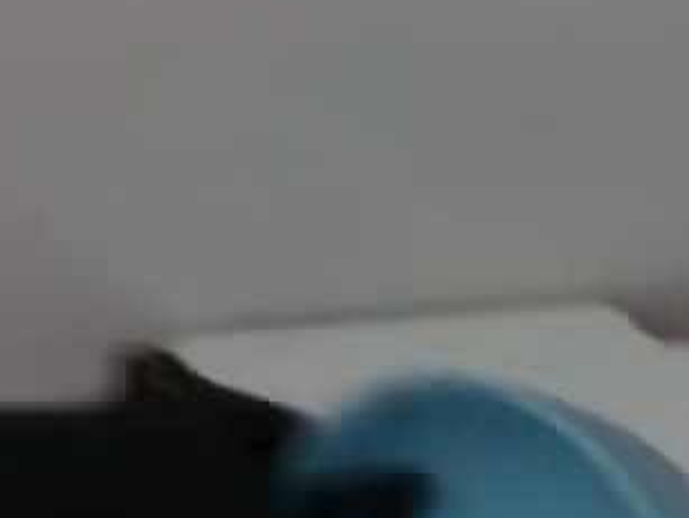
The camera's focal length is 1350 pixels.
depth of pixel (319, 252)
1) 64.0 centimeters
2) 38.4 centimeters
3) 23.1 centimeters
1) 64.0 centimeters
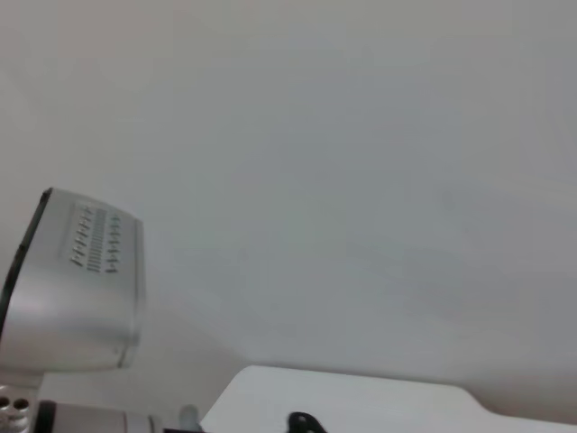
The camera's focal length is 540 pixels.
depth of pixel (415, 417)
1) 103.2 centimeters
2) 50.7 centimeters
2) 50.7 centimeters
